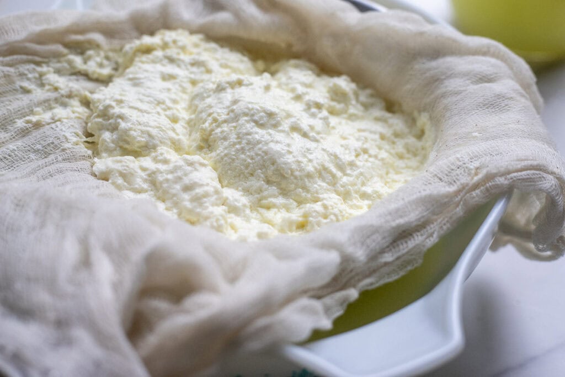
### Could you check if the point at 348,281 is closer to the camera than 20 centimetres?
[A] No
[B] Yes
[A] No

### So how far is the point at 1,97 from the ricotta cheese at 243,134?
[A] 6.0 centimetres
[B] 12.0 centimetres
[B] 12.0 centimetres

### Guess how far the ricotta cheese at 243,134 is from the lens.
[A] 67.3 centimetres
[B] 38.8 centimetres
[B] 38.8 centimetres

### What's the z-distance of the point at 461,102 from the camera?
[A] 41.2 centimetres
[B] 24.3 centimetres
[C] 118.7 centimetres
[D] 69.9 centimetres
[A] 41.2 centimetres

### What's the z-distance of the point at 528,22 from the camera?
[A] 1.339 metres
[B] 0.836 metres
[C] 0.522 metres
[C] 0.522 metres

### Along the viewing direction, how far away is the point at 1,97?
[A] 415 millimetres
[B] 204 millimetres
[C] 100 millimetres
[A] 415 millimetres

